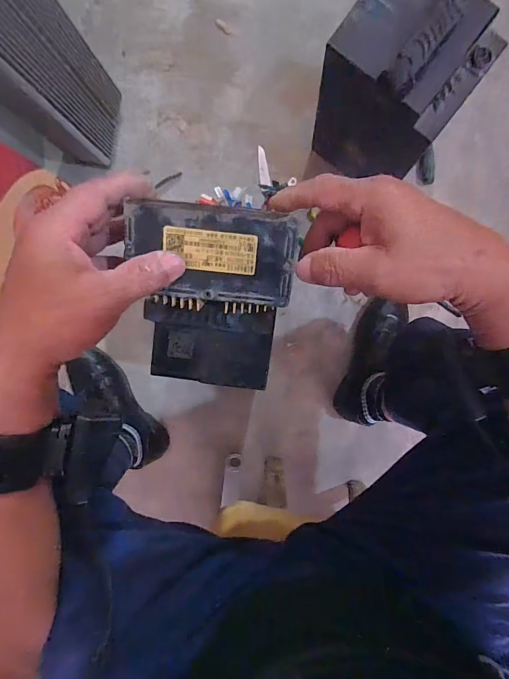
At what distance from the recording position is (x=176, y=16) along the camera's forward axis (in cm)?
69.6

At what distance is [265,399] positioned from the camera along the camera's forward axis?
738 mm

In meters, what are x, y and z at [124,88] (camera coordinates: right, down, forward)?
(-0.241, -0.465, 0.702)

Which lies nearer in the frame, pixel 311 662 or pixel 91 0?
pixel 311 662

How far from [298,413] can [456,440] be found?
1.320 ft

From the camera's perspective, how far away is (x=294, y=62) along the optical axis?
2.303 feet

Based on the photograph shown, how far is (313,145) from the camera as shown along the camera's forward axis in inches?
27.43

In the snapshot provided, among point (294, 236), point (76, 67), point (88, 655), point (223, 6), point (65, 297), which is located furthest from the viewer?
point (223, 6)

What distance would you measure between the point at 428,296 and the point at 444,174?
0.60 meters

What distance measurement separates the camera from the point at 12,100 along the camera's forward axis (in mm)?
578

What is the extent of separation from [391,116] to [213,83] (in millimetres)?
388

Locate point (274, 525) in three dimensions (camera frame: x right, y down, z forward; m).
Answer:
(0.030, 0.278, 0.542)

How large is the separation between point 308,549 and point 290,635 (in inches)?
3.21

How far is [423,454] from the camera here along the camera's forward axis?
397 millimetres

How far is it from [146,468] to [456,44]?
2.684 feet

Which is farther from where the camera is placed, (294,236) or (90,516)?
(90,516)

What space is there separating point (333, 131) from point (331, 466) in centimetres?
62.8

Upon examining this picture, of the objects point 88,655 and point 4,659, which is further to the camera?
point 88,655

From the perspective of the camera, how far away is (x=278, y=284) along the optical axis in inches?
10.55

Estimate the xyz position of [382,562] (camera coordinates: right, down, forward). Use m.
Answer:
(0.143, 0.247, 0.396)

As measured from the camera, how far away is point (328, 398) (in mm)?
749

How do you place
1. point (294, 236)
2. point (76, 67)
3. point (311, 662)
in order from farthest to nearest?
point (76, 67), point (311, 662), point (294, 236)

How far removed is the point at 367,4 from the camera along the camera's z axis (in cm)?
43.9
